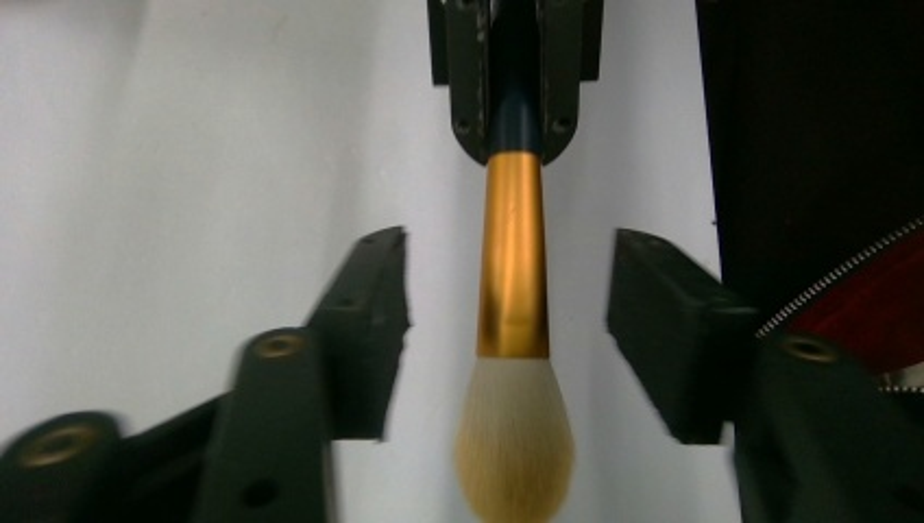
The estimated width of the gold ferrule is 0.013 m.
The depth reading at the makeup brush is 0.094 m.
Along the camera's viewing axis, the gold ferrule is 0.101 m out.
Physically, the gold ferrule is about 0.046 m in length.
